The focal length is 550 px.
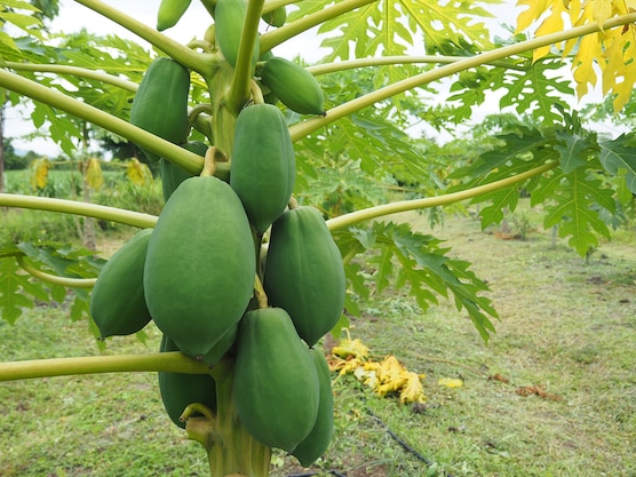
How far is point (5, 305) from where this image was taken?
218cm

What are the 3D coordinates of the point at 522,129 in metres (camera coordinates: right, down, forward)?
(0.63, -0.33, 1.70)

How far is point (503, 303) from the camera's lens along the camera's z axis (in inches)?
244

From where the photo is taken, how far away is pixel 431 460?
115 inches

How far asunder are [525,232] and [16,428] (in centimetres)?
936

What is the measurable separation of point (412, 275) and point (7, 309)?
5.19 ft

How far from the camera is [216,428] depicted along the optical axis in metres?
0.99

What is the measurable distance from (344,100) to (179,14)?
47.5 inches

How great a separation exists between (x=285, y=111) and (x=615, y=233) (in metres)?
10.1

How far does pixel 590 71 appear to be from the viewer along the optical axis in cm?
170

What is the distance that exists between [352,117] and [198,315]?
1.18 m

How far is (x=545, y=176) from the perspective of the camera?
1996mm

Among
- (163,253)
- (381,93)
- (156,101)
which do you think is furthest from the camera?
(381,93)

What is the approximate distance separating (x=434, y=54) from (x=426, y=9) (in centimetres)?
27

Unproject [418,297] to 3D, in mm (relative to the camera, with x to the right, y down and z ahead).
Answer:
(399, 237, 2203)

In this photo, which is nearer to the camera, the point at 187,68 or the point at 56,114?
the point at 187,68

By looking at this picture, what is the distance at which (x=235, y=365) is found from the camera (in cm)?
97

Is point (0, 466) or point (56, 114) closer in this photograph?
point (56, 114)

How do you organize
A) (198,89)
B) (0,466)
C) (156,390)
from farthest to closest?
1. (156,390)
2. (0,466)
3. (198,89)

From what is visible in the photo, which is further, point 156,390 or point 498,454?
point 156,390

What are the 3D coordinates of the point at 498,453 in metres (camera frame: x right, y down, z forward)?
(1.00, 1.19, 3.05)

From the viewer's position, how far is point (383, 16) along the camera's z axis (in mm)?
2203

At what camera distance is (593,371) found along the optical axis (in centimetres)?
426
